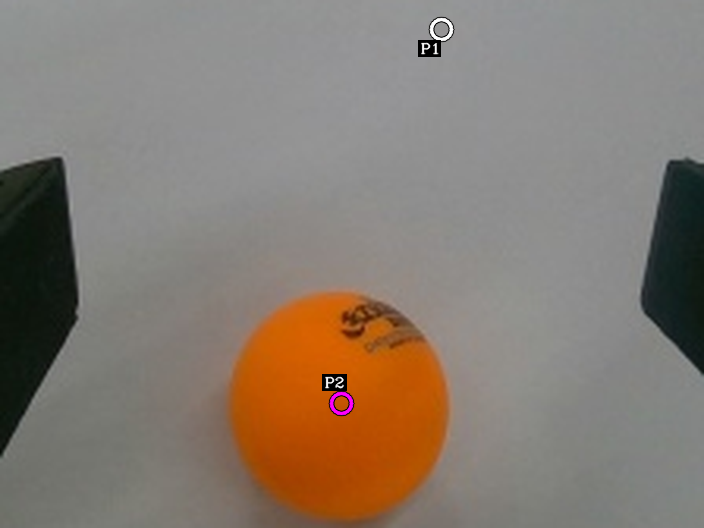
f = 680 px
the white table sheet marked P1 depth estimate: 8.2 inches
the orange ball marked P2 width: 1.5 inches
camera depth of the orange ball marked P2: 4.4 inches
